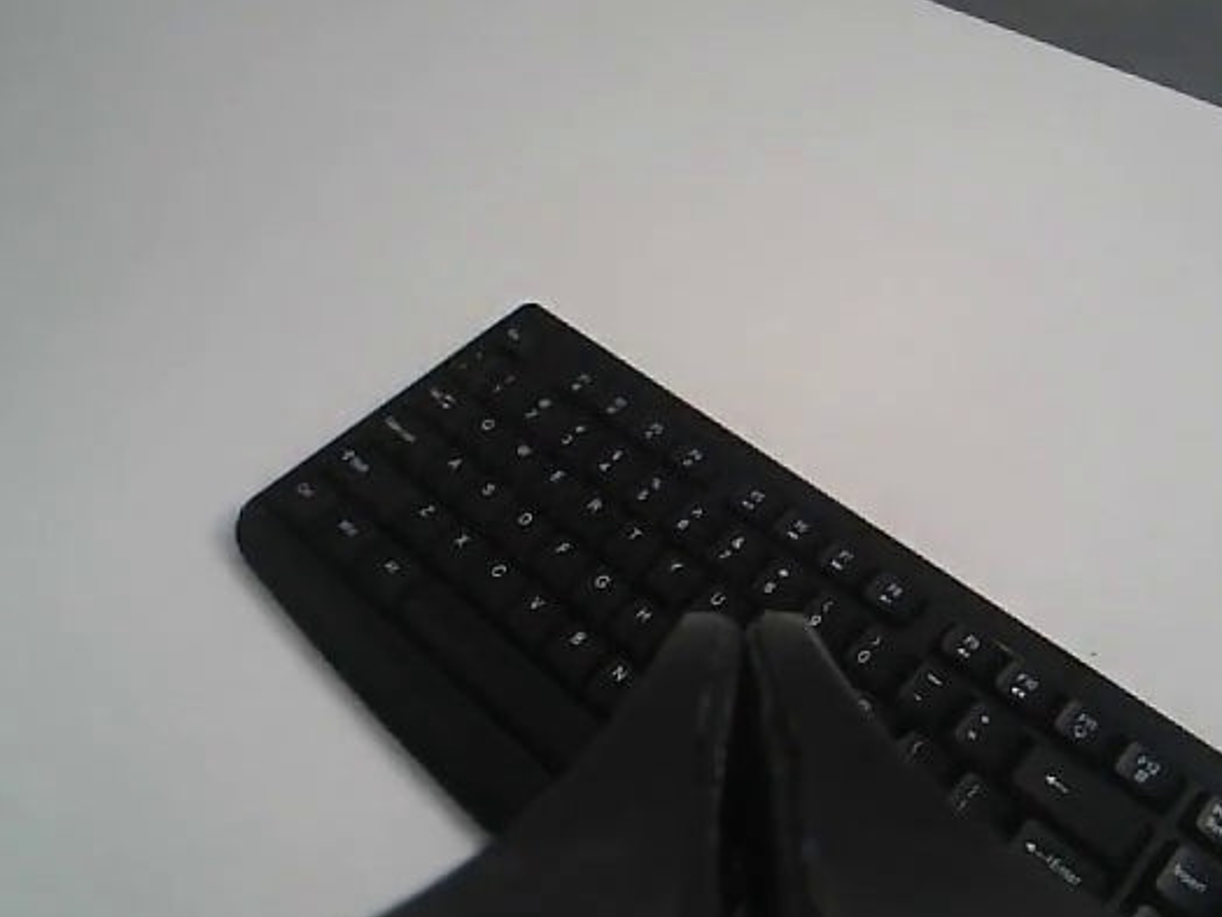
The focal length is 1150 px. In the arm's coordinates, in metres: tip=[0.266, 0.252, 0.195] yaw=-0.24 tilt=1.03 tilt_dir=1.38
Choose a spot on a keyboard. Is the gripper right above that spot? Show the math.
Keyboard: at (490, 551)
Spot straight below the gripper: below the image
Error right in the image ~ -0.090 m
Error up in the image ~ 0.157 m
Image right, in the arm's axes = (cos(yaw), sin(yaw)) = (cos(-0.24), sin(-0.24)) = (0.971, -0.238)
Image up, in the arm's axes = (-sin(yaw), cos(yaw)) = (0.238, 0.971)
Move = error right * image right + error up * image up = -0.090 * (0.971, -0.238) + 0.157 * (0.238, 0.971) = (-0.050, 0.174) m
New position = tip + move = (0.266, 0.252) + (-0.050, 0.174) = (0.216, 0.426) m
Length of the move = sqrt((-0.050)**2 + 0.174**2) = 0.181 m
Lined up (within 0.02 m)? 0.181 >= 0.02, so no
